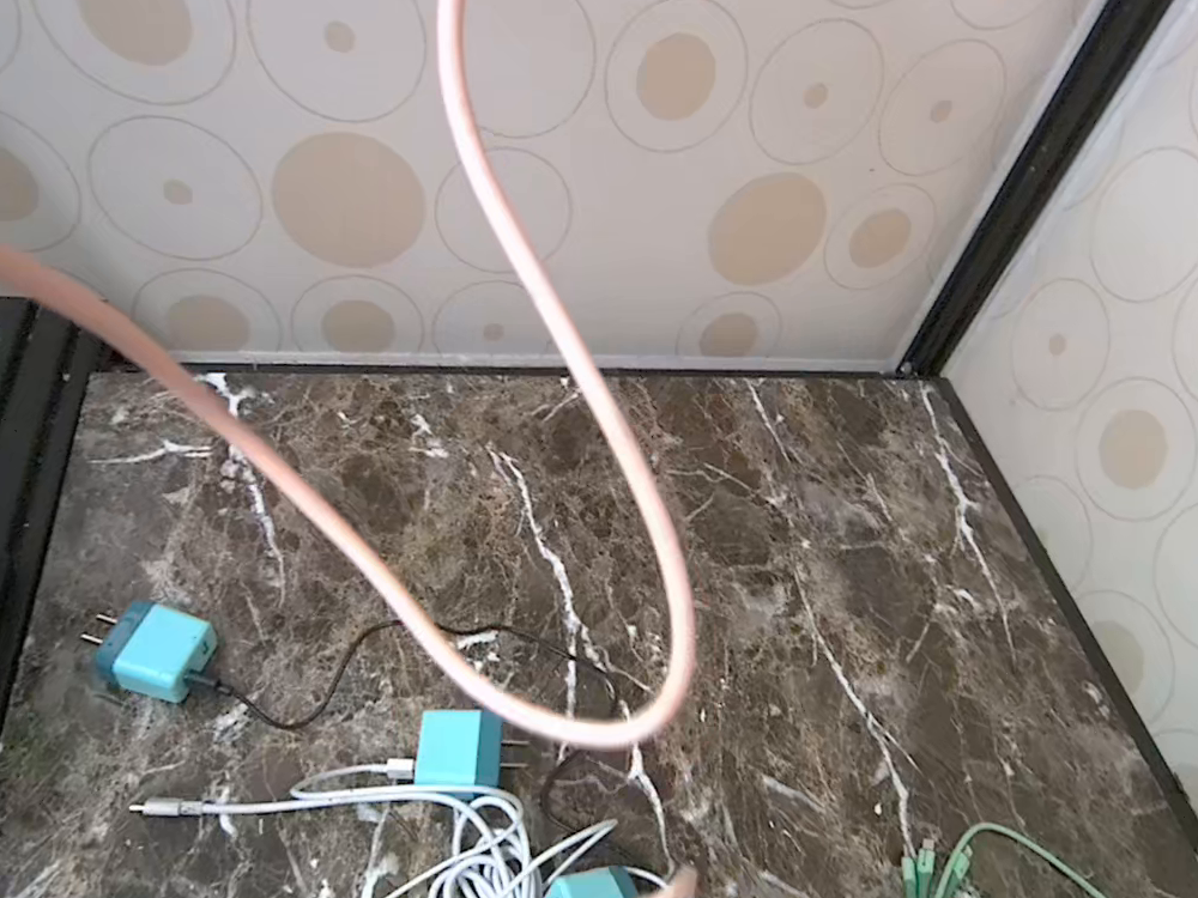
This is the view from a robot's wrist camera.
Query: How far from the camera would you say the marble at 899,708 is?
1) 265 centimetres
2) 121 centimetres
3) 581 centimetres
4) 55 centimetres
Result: 4
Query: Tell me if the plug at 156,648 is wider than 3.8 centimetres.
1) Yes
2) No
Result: 1
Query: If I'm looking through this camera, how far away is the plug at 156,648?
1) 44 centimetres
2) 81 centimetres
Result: 1
